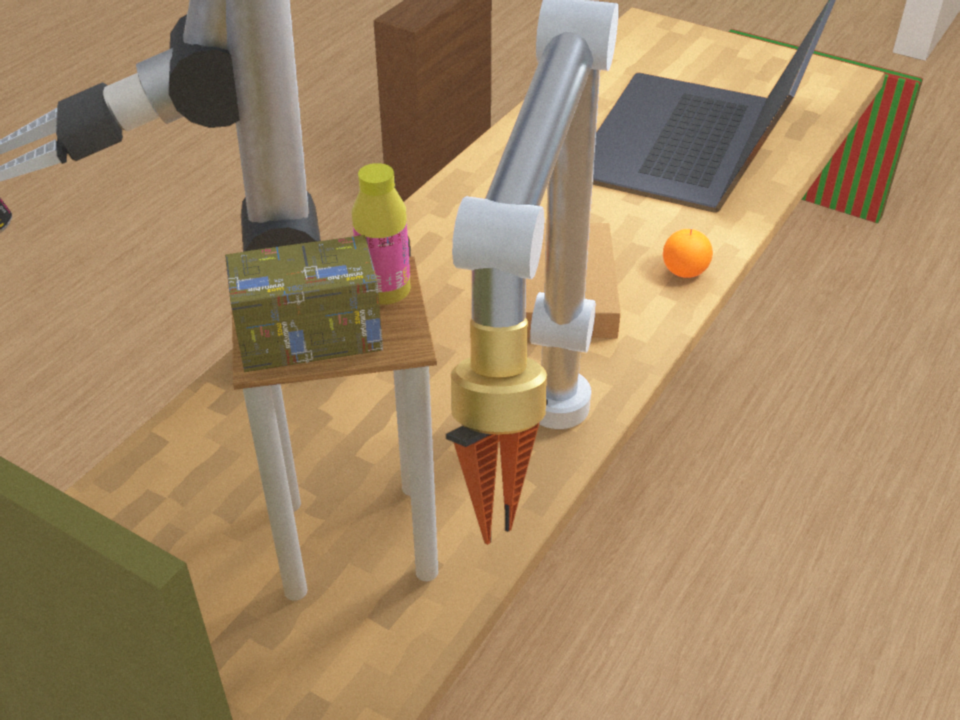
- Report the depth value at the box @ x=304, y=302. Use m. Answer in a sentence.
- Its depth is about 0.9 m.
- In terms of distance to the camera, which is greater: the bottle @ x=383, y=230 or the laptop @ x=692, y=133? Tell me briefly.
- The laptop, by depth.
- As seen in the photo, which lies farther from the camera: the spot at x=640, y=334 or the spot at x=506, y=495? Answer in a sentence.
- My answer is the spot at x=640, y=334.
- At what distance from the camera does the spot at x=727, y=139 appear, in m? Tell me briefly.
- Somewhere near 1.8 m.
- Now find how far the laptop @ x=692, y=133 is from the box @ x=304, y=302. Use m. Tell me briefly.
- Looks like 1.1 m.
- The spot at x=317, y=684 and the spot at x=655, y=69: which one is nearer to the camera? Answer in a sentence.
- It looks like the spot at x=317, y=684 is nearer.
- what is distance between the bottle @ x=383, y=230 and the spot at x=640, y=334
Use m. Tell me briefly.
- Around 0.6 m.
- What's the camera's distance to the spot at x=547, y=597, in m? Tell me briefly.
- 2.2 m from the camera.
